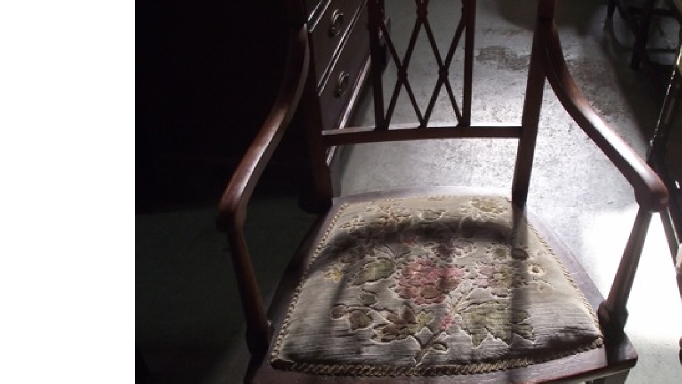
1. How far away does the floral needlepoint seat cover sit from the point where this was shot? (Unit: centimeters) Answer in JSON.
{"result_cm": 96.2}
